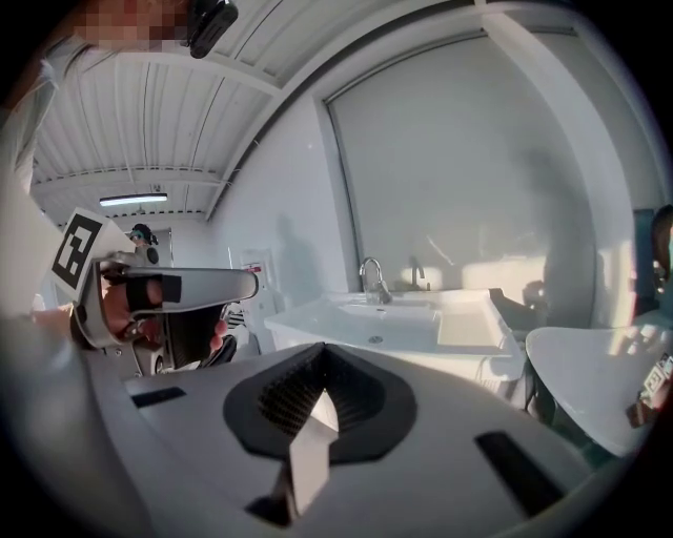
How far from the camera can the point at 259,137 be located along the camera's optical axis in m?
1.407

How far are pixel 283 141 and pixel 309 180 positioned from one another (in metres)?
0.591

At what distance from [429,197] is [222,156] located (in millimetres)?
2448

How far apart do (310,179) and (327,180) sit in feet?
0.537

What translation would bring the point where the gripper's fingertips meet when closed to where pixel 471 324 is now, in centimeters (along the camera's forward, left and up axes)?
(32.4, -47.7, -13.4)

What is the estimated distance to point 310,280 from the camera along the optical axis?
1214 mm

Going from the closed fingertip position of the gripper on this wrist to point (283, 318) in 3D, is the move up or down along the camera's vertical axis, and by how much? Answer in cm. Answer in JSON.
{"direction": "down", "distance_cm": 18.9}

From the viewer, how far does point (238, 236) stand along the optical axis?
2026mm

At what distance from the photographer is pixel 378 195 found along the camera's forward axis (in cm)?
92.2

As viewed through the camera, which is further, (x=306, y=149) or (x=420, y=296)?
(x=306, y=149)

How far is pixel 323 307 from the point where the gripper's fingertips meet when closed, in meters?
0.855

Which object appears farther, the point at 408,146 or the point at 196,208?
the point at 196,208

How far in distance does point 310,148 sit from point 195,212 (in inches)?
135.28

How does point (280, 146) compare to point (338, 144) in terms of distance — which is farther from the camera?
point (280, 146)

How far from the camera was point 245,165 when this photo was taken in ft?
5.490

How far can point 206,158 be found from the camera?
150.4 centimetres

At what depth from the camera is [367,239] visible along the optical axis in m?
1.011

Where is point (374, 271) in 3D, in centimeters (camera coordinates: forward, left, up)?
(100.8, -26.2, -1.2)

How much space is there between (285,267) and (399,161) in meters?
1.193

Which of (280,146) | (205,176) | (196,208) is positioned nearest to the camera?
(280,146)

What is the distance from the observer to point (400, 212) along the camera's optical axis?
2.814ft

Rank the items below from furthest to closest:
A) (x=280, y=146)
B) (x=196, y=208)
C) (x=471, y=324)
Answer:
1. (x=196, y=208)
2. (x=280, y=146)
3. (x=471, y=324)

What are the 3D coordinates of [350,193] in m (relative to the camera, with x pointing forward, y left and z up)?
(1.037, -0.114, 0.526)

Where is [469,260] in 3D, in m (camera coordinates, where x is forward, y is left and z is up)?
(0.663, -0.683, 0.049)

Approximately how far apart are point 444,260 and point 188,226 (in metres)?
4.400

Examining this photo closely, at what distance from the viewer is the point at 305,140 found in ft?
3.334

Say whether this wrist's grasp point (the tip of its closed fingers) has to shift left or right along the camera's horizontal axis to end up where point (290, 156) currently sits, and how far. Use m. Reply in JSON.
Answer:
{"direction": "left", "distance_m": 0.355}
